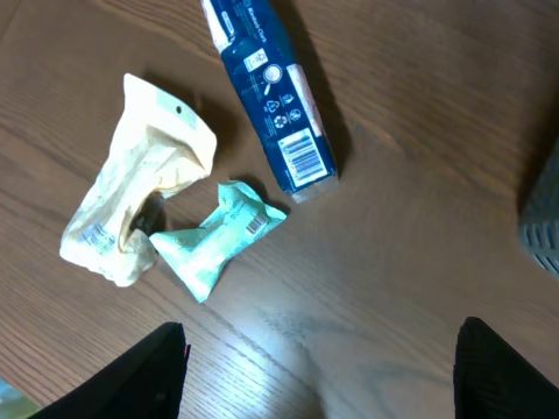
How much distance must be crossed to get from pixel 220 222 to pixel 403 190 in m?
0.19

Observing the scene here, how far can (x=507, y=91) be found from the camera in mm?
385

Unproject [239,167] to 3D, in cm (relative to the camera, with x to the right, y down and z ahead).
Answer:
(-4.5, -4.7, 42.5)

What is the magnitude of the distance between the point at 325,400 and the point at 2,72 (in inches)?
22.02

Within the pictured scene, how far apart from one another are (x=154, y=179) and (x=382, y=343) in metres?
0.29

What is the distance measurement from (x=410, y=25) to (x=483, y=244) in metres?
0.25

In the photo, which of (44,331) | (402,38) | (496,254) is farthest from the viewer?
(44,331)

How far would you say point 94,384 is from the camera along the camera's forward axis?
0.216ft

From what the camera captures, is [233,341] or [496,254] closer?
[496,254]

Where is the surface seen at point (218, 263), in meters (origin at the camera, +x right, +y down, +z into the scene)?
(-0.061, 0.054, 0.381)

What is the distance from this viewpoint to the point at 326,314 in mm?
397

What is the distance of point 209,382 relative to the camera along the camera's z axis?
412 millimetres

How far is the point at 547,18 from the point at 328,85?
23.4 centimetres

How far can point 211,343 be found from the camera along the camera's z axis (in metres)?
0.41

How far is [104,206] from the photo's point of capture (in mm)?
425

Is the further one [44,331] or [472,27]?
[44,331]

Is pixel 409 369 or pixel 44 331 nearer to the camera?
pixel 409 369

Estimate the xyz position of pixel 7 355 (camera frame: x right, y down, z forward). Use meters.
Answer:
(-0.327, 0.176, 0.454)

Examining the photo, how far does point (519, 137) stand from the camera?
0.38 meters

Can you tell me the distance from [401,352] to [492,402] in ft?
1.13

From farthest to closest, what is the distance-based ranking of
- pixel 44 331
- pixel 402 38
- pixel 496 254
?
pixel 44 331, pixel 402 38, pixel 496 254

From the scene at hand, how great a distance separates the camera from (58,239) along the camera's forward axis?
1.492ft

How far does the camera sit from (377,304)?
0.39m
